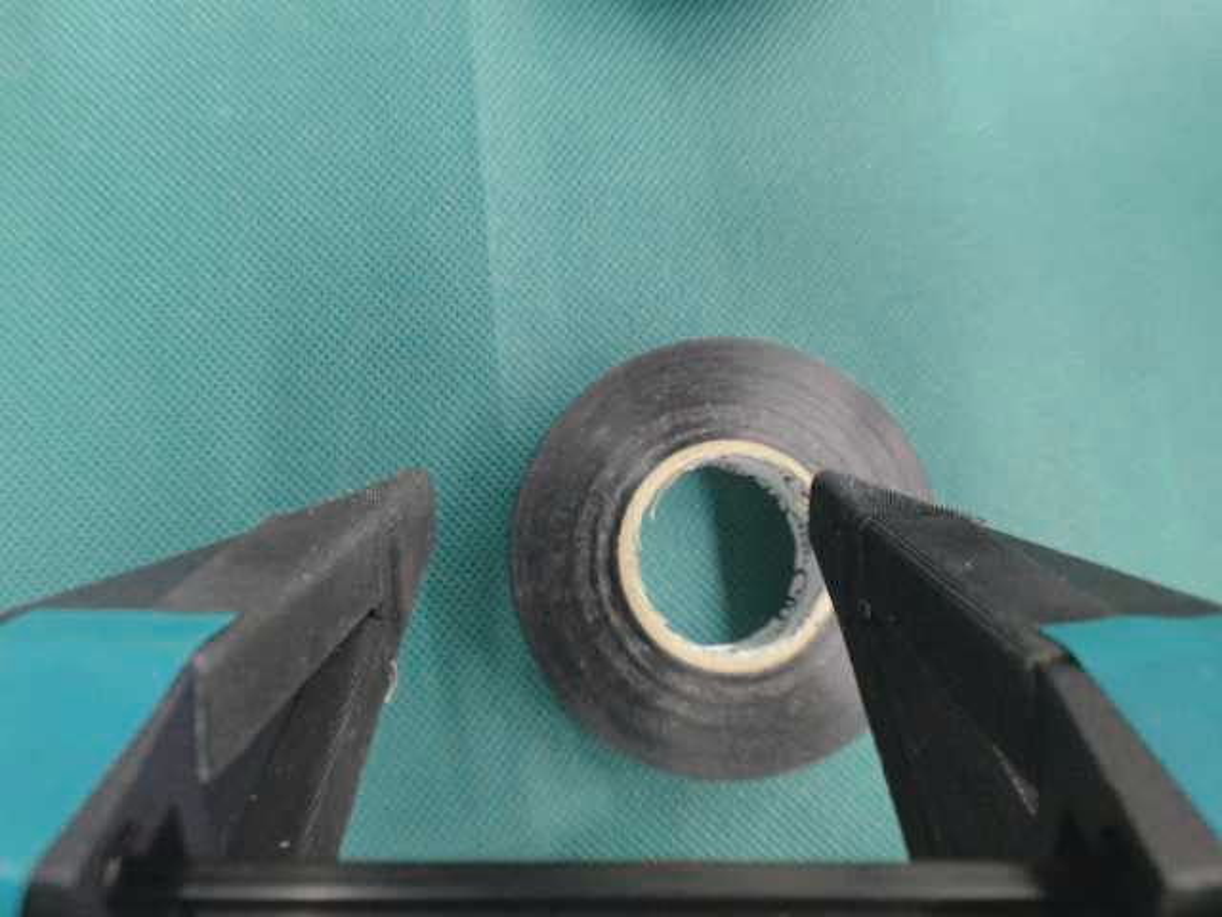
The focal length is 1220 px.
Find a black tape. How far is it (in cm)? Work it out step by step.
Pixel: (760, 705)
Endpoints: (649, 761), (767, 344)
Size in the image = sqrt((767 - 649)**2 + (761 - 344)**2) = 433 px
True size ~ 7.0 cm
Distance from the camera = focal length * true size / size in the image = 1220 * 7.0 / 433 = 19.7 cm
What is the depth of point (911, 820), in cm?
12.9
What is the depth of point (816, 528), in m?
0.169
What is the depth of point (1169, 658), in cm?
9.3
